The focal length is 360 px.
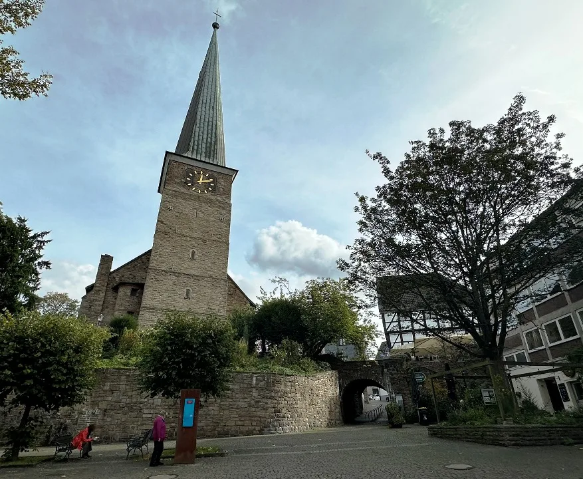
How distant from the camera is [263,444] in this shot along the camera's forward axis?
1241 cm

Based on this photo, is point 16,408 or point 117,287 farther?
point 117,287

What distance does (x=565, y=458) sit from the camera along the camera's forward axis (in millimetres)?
7523

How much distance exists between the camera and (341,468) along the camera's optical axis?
24.1ft

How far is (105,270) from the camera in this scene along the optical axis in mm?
30875

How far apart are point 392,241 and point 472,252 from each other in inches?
108

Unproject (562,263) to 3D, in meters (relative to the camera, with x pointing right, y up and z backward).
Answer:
(8.51, -0.74, -11.16)

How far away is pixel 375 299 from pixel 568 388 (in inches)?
520

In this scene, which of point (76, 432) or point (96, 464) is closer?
point (96, 464)

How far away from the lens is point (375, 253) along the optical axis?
13938 millimetres

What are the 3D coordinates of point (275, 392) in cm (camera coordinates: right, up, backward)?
(-78, -747, -1739)

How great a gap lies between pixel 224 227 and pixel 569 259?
91.0 feet

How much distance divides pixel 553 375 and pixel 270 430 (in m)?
16.3

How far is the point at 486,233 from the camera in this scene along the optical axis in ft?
40.0

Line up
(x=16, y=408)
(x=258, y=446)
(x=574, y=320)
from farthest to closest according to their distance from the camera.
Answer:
(x=574, y=320) → (x=16, y=408) → (x=258, y=446)

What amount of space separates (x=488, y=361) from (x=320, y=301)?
19458 millimetres

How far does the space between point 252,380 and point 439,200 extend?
11801mm

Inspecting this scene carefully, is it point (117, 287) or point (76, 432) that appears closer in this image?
point (76, 432)

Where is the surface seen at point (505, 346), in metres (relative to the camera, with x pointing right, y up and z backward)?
(15.61, -7.83, -25.92)

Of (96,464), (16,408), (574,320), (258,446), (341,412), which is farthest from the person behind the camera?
(341,412)

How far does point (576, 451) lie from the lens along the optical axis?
8.28 metres

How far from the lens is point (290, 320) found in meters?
28.7

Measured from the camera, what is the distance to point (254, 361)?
1995cm
